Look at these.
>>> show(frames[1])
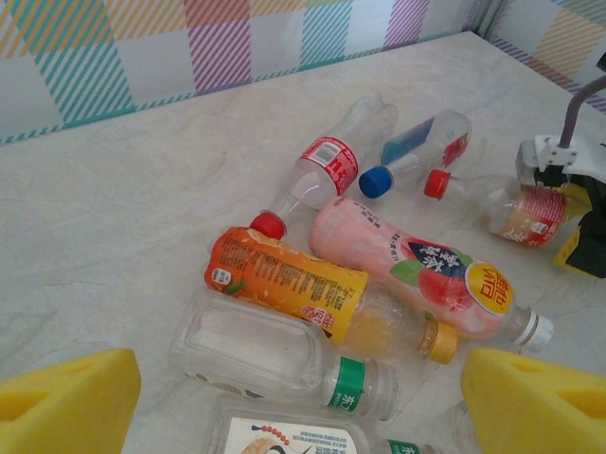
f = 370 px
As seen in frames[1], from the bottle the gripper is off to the left.
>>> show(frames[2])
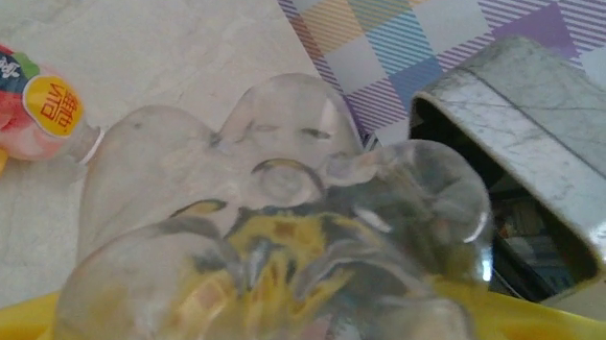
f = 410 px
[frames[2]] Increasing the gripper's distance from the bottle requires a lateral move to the right.
